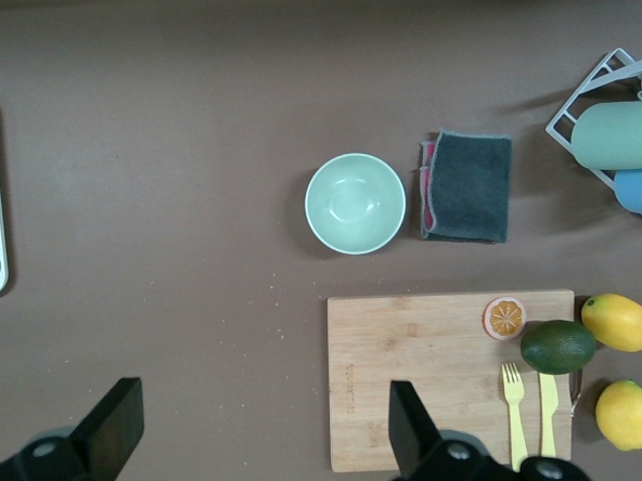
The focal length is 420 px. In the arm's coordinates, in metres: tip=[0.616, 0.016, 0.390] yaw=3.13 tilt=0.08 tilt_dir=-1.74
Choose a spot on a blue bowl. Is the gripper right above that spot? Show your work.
Blue bowl: pixel (356, 195)
Spot straight below the gripper: (283, 271)
Gap right in the picture ≈ 0.094 m
Gap up in the picture ≈ 0.097 m
Picture right, in the arm's axes = (cos(yaw), sin(yaw)) = (cos(3.13), sin(3.13)) = (-1.000, 0.012)
Picture up, in the arm's axes = (-sin(yaw), cos(yaw)) = (-0.012, -1.000)
Move = gap right * picture right + gap up * picture up = 0.094 * (-1.000, 0.012) + 0.097 * (-0.012, -1.000) = (-0.095, -0.096) m
Target = tip + move = (0.616, 0.016) + (-0.095, -0.096) = (0.521, -0.080) m
Distance to move = sqrt((-0.095)^2 + (-0.096)^2) = 0.135 m
Lined up (within 0.02 m)? 0.135 >= 0.02, so no
